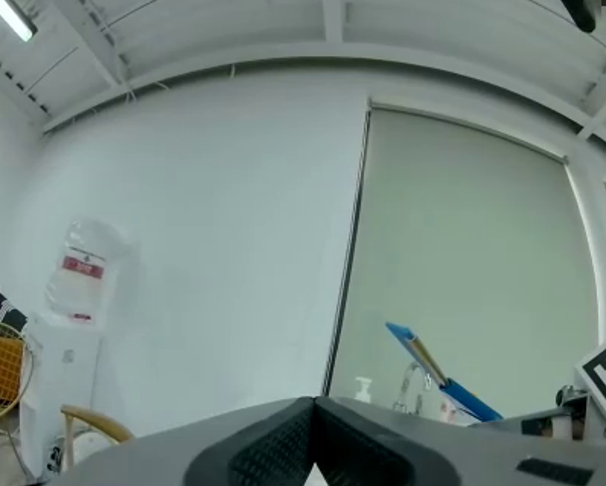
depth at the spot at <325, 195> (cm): 99.6
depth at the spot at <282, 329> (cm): 78.3
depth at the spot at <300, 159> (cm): 110.7
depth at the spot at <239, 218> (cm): 101.1
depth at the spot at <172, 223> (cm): 106.5
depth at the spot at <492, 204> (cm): 105.5
